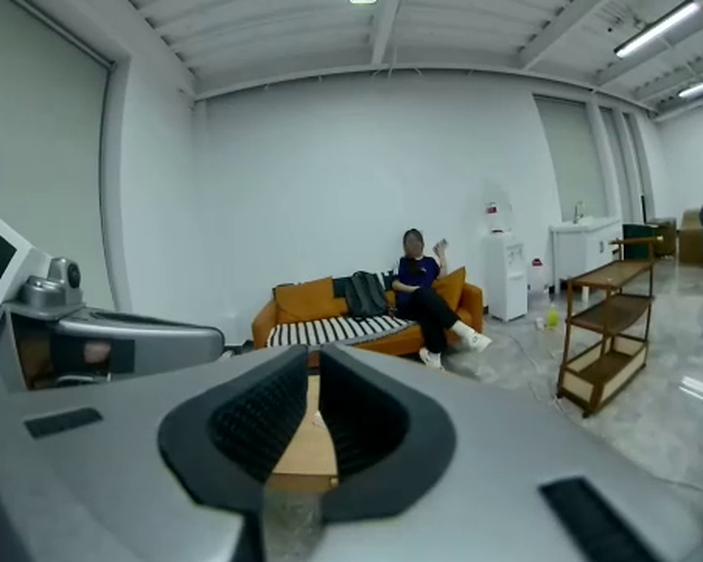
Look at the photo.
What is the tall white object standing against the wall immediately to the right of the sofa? It is a water dispenser.
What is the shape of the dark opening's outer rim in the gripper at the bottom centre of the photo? Roughly hexagonal, with rounded corners
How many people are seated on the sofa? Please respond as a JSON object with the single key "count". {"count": 1}
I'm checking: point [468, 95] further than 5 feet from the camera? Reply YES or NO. YES
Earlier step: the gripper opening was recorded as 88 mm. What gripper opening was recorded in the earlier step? The gripper opening was recorded as 88 mm.
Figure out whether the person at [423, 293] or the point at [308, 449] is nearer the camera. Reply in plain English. The point at [308, 449], I think.
